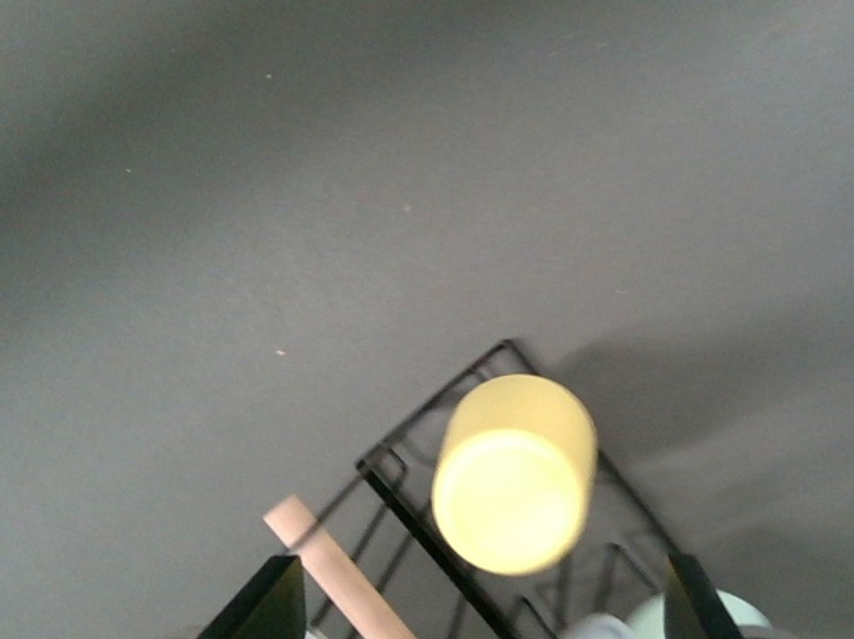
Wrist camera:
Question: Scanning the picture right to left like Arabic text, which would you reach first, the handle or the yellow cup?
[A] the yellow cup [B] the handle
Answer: A

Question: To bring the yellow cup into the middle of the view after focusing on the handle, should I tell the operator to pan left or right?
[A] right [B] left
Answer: A

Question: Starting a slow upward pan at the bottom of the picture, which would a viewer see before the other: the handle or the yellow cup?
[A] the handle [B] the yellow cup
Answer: A

